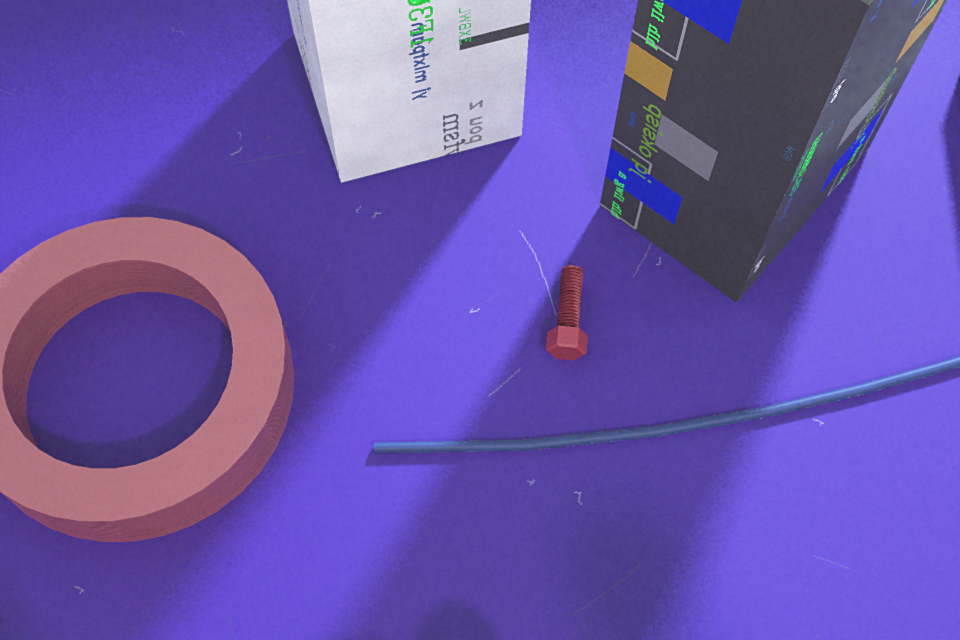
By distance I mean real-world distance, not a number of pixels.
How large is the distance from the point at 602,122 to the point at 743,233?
95 mm

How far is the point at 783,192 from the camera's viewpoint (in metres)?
0.369

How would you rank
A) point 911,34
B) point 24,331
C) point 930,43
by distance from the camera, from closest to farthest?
point 911,34
point 24,331
point 930,43

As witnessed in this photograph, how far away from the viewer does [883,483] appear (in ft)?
1.337

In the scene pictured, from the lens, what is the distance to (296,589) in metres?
0.390

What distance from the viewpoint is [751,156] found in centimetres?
36.7

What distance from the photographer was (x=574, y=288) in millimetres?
428

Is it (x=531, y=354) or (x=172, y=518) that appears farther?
(x=531, y=354)

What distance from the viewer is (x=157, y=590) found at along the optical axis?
390 mm

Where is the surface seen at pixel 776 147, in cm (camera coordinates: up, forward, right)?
(5.1, 35.6, 8.8)

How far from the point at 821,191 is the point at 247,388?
0.705ft

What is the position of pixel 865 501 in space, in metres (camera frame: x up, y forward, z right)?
(-0.061, 0.405, 0.130)

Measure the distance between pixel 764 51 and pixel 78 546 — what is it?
10.47 inches

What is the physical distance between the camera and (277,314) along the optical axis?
407 millimetres

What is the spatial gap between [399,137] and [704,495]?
16.9 cm

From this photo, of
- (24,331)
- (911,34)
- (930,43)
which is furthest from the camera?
(930,43)

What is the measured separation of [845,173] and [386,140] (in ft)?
0.572

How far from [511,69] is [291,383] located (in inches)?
5.34

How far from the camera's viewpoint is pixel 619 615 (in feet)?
1.271

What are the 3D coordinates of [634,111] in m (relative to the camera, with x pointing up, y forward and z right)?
(0.068, 0.393, 0.051)

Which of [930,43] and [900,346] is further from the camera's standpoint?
[930,43]

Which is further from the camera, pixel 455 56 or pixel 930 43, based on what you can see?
pixel 930 43

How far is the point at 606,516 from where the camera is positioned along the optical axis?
1.318ft
